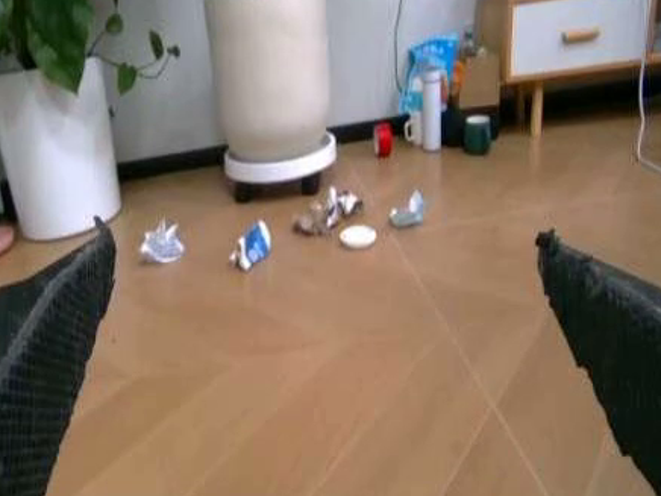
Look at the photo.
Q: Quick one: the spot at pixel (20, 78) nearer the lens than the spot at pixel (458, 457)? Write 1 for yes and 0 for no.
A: 0
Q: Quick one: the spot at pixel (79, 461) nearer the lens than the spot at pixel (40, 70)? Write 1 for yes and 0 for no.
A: 1
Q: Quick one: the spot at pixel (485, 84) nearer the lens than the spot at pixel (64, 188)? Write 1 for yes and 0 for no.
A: 0
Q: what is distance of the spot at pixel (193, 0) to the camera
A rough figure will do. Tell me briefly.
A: That's 6 ft.
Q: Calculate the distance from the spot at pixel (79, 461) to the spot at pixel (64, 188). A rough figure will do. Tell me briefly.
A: Approximately 3 ft.
